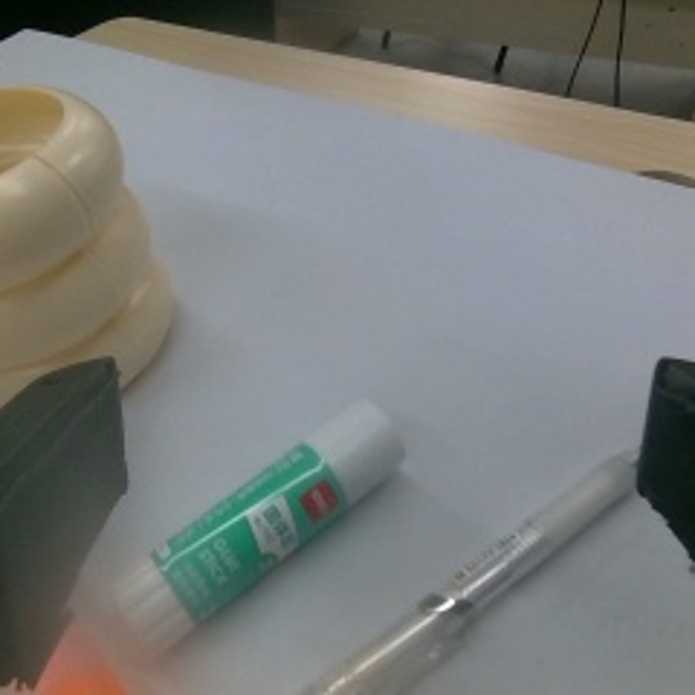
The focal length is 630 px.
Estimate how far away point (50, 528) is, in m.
0.074
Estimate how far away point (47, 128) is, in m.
0.238
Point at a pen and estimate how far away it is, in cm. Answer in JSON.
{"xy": [386, 667], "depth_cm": 17.3}
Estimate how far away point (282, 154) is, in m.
0.367
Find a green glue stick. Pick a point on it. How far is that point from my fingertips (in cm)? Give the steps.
Where the fingertips would meet: at (373, 383), depth: about 11.2 cm
Green glue stick: at (227, 548), depth: about 17.8 cm
Ahead = object depth - fingertip depth = 17.8 - 11.2 = 6.6 cm
Right of the fingertips: about -3.6 cm
Down from the fingertips: about 5.1 cm
Straight-line distance = sqrt(ahead^2 + right^2 + down^2) = sqrt(6.6^2 + (-3.6)^2 + 5.1^2) = 9.1 cm
